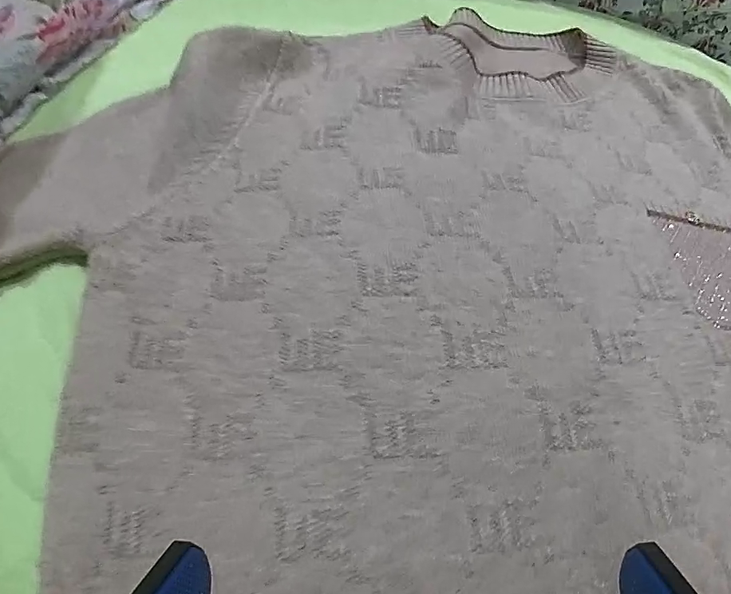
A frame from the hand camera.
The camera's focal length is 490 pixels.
[request] What depth does the camera see the spot at (628, 303) at, in inches? Roughly is fine.
[reply] 8
[request] Does the beige knit sweater near (424, 362) fall at a range of less than 3.3 inches from the camera? Yes or no?
[reply] no
[request] What is the distance between the camera and the spot at (661, 137), in inches? Roughly is fine.
[reply] 12
[request] What's the camera depth reading for the sparkly chest pocket near (729, 274), in inches? Roughly is fine.
[reply] 9
[request] From this vantage point, how far off is the spot at (719, 224), in inches? Roughly is fine.
[reply] 10
[request] Which has the larger depth value, the spot at (198, 112) or the spot at (551, 481)?
[reply] spot at (198, 112)
[request] How far back from the lens is the spot at (241, 419), in inches? Roughly is fine.
[reply] 7
[request] If you measured straight from the spot at (551, 481) to the sparkly chest pocket near (729, 274) with a ruler, what would you get, in inches? Roughly is fine.
[reply] 7
